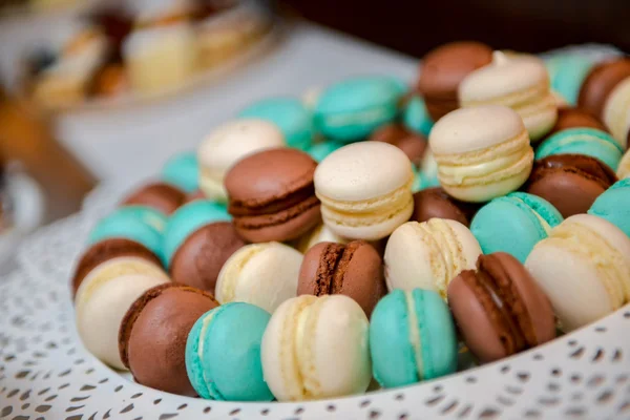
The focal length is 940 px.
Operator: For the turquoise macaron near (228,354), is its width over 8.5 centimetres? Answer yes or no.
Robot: no
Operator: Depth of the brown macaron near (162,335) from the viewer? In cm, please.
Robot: Somewhere near 38.6 centimetres.
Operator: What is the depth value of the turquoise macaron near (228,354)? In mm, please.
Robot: The turquoise macaron near (228,354) sits about 367 millimetres away.
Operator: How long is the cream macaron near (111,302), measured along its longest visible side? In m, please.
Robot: Somewhere around 0.046 metres.
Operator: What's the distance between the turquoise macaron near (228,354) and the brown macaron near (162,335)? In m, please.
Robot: roughly 0.035 metres
